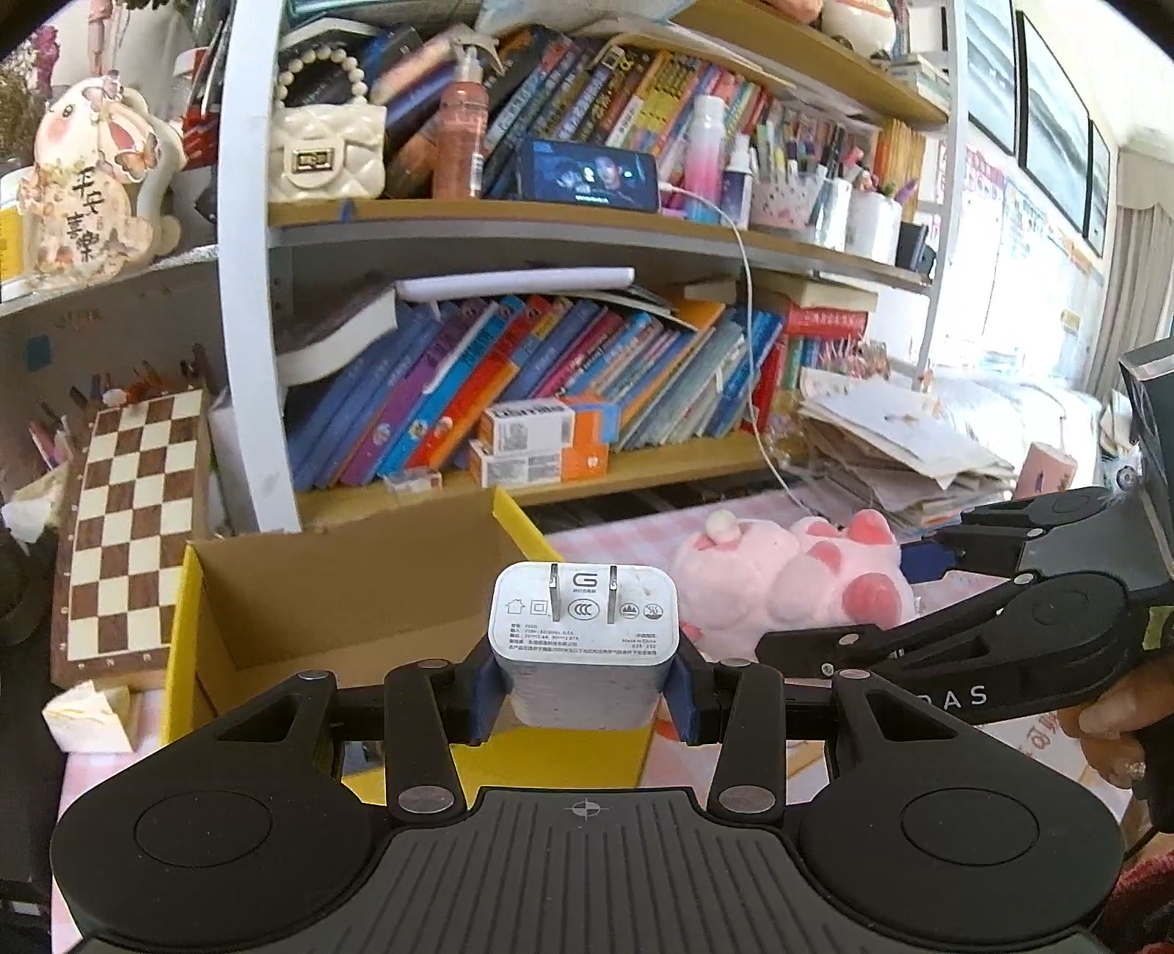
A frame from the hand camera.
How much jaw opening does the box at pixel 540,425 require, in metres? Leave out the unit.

0.055

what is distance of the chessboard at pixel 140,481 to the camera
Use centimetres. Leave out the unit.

35.5

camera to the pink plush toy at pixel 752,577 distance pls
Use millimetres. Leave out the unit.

198

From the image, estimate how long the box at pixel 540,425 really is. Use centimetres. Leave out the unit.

9.8

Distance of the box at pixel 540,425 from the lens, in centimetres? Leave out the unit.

55.4

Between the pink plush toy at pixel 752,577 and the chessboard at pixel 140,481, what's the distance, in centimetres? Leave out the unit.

47.8

